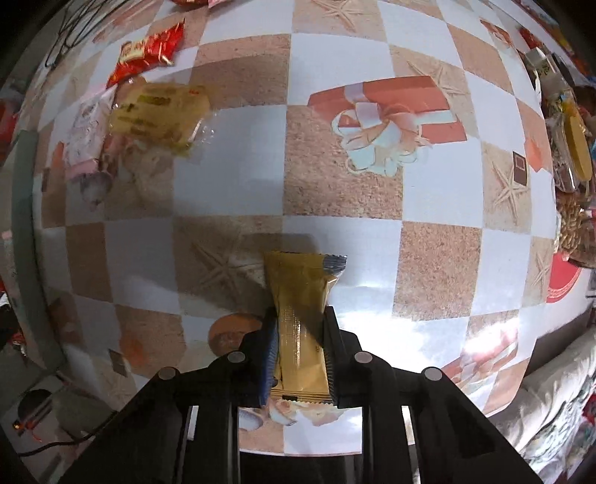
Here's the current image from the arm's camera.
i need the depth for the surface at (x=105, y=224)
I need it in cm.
Roughly 12.8 cm.
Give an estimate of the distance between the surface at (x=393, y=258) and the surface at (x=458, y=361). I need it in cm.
Roughly 11.7 cm.
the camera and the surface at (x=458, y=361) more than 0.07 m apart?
Yes.
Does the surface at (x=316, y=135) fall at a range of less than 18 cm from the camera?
Yes.
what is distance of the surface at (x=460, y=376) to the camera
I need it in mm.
Roughly 148 mm.
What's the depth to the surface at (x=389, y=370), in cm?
Roughly 6.6 cm.
